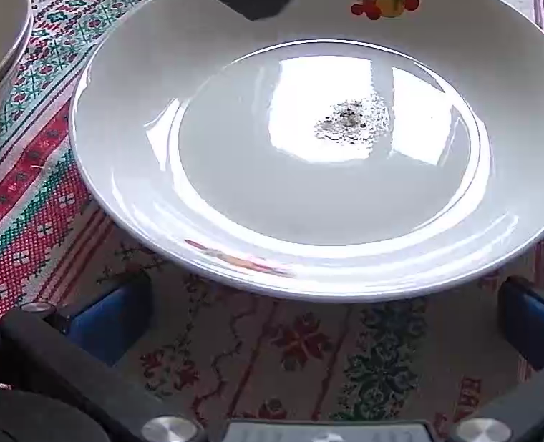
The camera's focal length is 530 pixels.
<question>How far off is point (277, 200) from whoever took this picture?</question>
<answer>Approx. 18.1 centimetres.</answer>
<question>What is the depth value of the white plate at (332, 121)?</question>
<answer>Approx. 20.2 centimetres.</answer>
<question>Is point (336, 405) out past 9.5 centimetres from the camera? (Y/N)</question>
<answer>Y.</answer>
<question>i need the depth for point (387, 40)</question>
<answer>Approx. 22.7 centimetres.</answer>
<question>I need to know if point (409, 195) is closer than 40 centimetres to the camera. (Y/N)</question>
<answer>Y.</answer>
